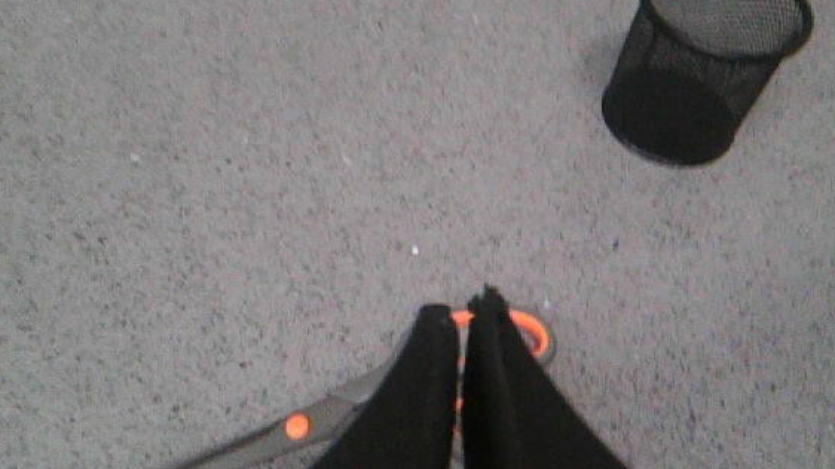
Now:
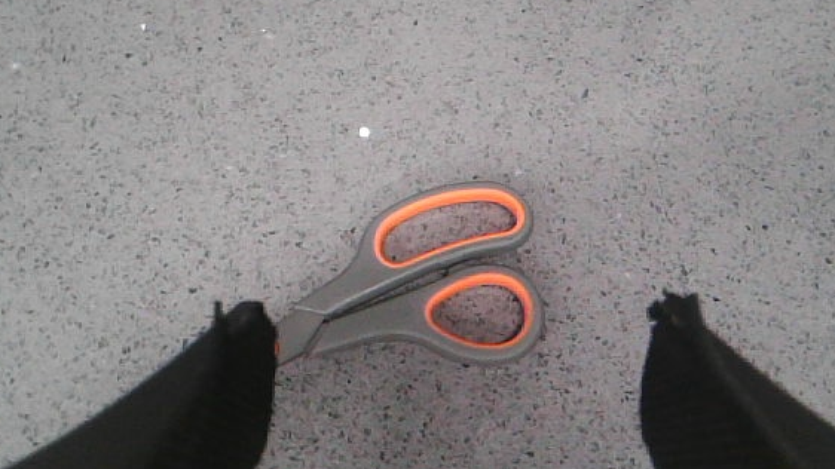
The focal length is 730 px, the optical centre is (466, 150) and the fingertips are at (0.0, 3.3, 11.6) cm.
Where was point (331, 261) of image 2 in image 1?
[367, 358]
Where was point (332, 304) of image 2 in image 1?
[363, 395]
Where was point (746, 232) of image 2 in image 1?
[755, 389]
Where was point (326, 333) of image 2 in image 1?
[354, 420]
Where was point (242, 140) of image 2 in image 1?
[307, 242]
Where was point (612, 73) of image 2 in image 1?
[642, 231]
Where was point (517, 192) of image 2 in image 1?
[544, 320]
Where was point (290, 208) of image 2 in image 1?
[340, 306]
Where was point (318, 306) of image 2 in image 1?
[352, 395]
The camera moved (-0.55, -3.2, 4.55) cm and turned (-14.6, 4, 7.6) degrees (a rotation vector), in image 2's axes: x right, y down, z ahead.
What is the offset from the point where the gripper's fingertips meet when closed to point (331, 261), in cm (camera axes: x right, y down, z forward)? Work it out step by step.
Match in image 1: (367, 358)
Lens distortion: small
Corrected for the turn = (367, 358) rotated by (14.6, -4, -7.6) degrees = (335, 182)
Disparity in y = 182 - 261 = -79 px
Pixels from centre = 182 - 150 = 32 px
Depth = (focal length × move down - pixels from centre × move ahead) / disparity = (730 × (-3.2) - 32 × 4.55) / (-79) = (-2336 - 145.6) / (-79) = -2481.6 / (-79) = 31.4 cm
Right of the camera = (x - centre x) × depth / focal length = (331 - 466) × 31.4 / 730 = -5.8 cm
Down from the camera = (y - centre y) × depth / focal length = (261 - 150) × 31.4 / 730 = 4.8 cm
From the fingertips = (right, down, depth) - fingertips = (-5.8, 4.8, 31.4) - (0.0, 3.3, 11.6) = (-5.8, 1.5, 19.8) cm
Would closing now pinch that exact spot? no
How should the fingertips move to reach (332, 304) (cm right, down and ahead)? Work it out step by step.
Match in image 1: (363, 395)
Lens distortion: small
Corrected for the turn = (363, 395) rotated by (14.6, -4, -7.6) degrees = (337, 216)
Disparity in y = 216 - 304 = -88 px
Pixels from centre = 216 - 150 = 66 px
Depth = (focal length × move down - pixels from centre × move ahead) / disparity = (730 × (-3.2) - 66 × 4.55) / (-88) = (-2336 - 300.3) / (-88) = -2636.3 / (-88) = 30.0 cm
Right of the camera = (x - centre x) × depth / focal length = (332 - 466) × 30.0 / 730 = -5.5 cm
Down from the camera = (y - centre y) × depth / focal length = (304 - 150) × 30.0 / 730 = 6.3 cm
From the fingertips = (right, down, depth) - fingertips = (-5.5, 6.3, 30.0) - (0.0, 3.3, 11.6) = (-5.5, 3.0, 18.4) cm
Would closing now pinch that exact spot? no
